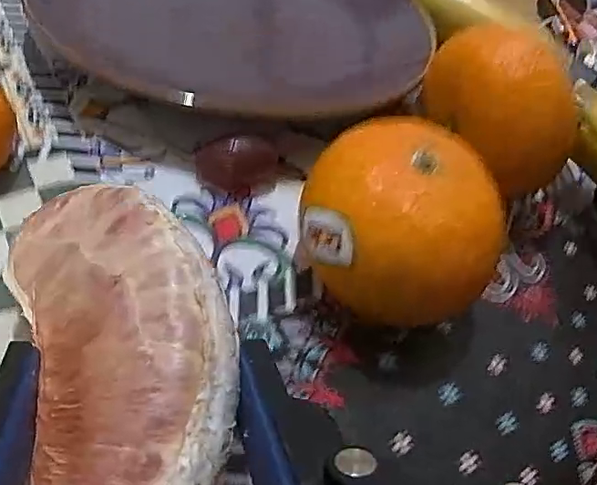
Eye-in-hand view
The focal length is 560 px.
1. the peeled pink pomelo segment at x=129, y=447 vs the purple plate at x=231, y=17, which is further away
the purple plate
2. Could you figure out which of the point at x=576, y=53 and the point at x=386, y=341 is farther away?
the point at x=576, y=53
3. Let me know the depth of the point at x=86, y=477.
0.093 m
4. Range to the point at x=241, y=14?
0.256 m
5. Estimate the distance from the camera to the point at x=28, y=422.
0.091 m
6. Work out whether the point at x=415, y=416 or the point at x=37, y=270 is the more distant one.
the point at x=415, y=416
